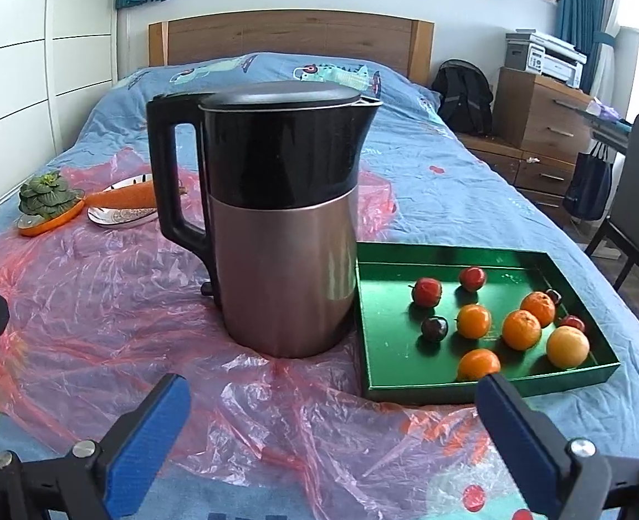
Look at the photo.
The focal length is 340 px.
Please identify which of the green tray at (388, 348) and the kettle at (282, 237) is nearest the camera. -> kettle
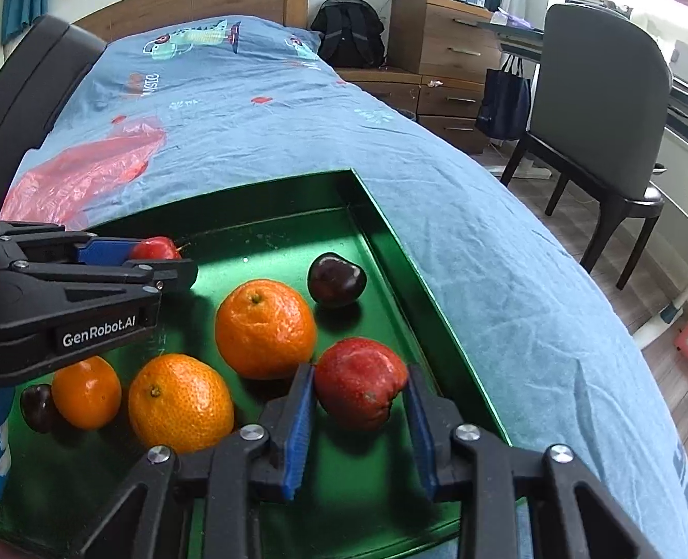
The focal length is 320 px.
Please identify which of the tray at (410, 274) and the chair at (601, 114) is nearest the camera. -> tray
